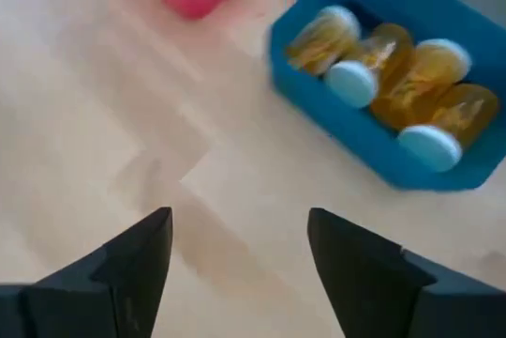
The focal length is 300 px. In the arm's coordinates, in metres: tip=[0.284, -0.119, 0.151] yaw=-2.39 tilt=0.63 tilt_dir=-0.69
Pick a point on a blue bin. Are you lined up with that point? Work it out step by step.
Blue bin: at (352, 131)
Spot straight below the gripper: (240, 238)
Gap right in the image ≈ 0.089 m
Gap up in the image ≈ 0.079 m
Image right, in the arm's axes = (cos(yaw), sin(yaw)) = (cos(-2.39), sin(-2.39)) = (-0.731, -0.683)
Image up, in the arm's axes = (-sin(yaw), cos(yaw)) = (0.683, -0.731)
Move = gap right × image right + gap up × image up = 0.089 × (-0.731, -0.683) + 0.079 × (0.683, -0.731) = (-0.011, -0.119) m
Target = tip + move = (0.284, -0.119) + (-0.011, -0.119) = (0.273, -0.238) m
Length of the move = √((-0.011)² + (-0.119)²) = 0.120 m
Lined up (within 0.02 m)? 0.120 ≥ 0.02, so no
